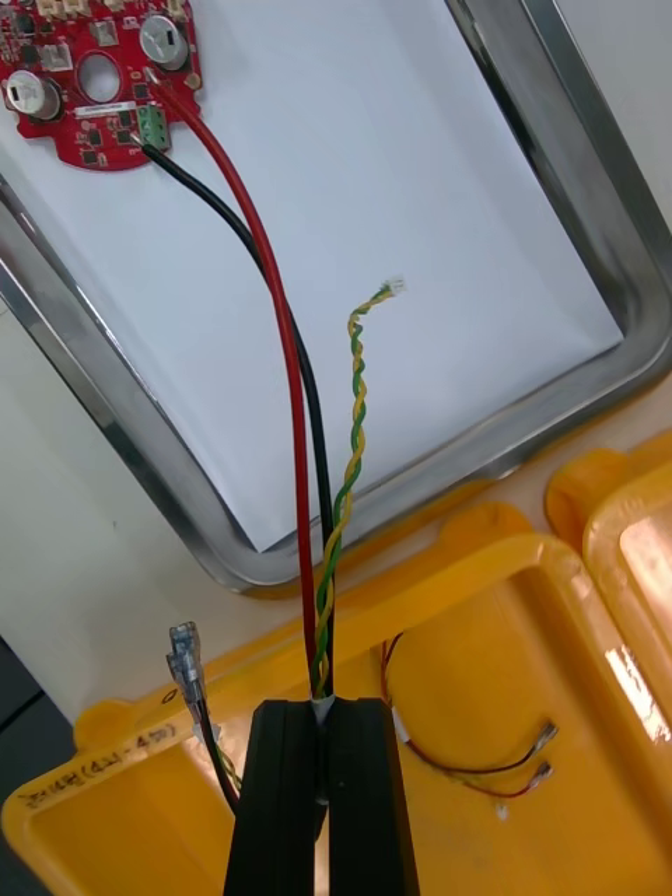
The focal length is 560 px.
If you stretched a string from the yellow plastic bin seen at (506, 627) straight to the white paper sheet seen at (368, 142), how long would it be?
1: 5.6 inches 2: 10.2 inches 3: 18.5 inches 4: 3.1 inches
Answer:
2
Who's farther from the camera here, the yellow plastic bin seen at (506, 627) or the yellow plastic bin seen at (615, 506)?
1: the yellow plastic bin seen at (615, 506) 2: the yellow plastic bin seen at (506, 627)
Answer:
2
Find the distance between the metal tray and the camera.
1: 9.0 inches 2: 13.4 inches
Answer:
1
